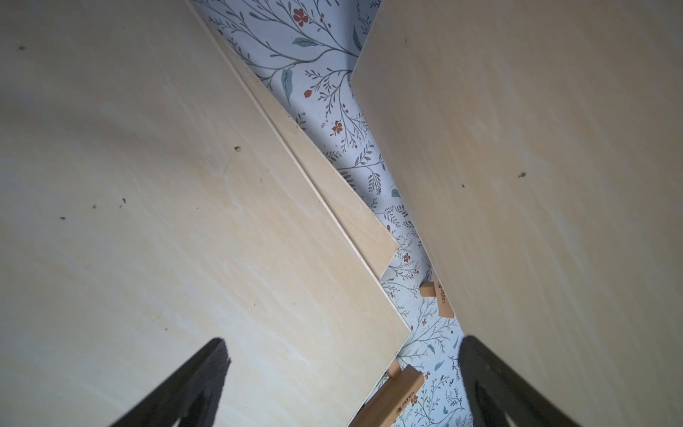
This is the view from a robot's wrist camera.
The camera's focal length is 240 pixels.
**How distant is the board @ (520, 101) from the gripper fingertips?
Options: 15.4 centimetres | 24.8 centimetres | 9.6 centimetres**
15.4 centimetres

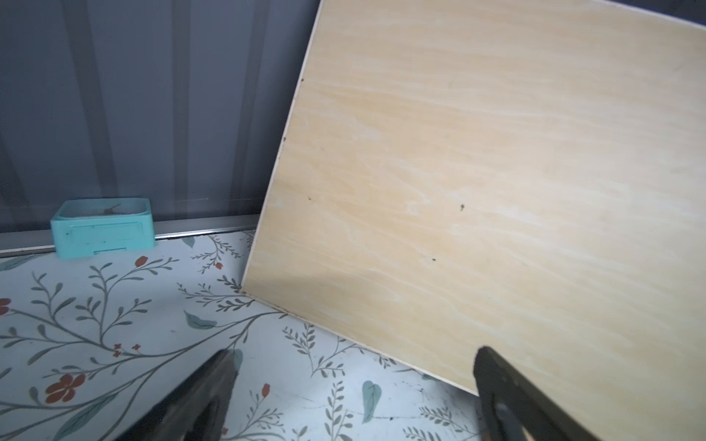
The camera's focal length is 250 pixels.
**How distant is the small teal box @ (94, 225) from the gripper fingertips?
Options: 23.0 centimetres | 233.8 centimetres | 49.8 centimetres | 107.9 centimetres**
23.0 centimetres

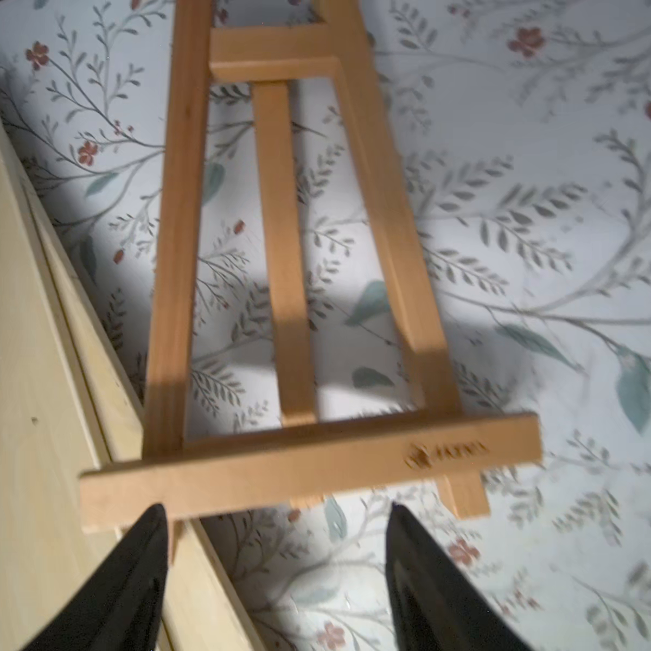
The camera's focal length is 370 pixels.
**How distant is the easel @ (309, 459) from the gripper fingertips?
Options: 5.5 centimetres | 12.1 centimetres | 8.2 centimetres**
5.5 centimetres

